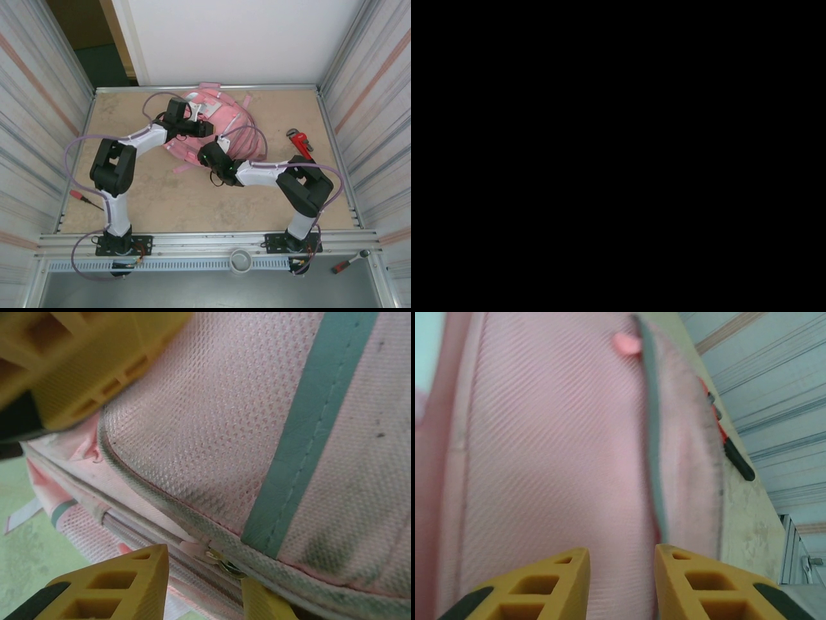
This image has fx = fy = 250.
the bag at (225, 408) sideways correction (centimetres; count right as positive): 0.6
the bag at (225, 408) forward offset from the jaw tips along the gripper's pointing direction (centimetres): 1.1
